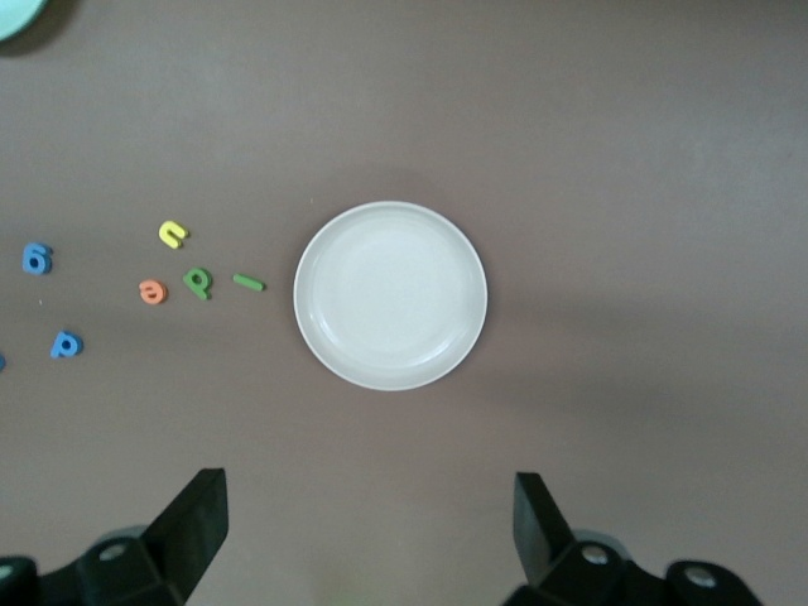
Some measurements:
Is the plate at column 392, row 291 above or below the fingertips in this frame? Above
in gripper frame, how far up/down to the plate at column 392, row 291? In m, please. 0.033 metres up
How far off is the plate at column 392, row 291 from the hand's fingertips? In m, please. About 0.365 metres
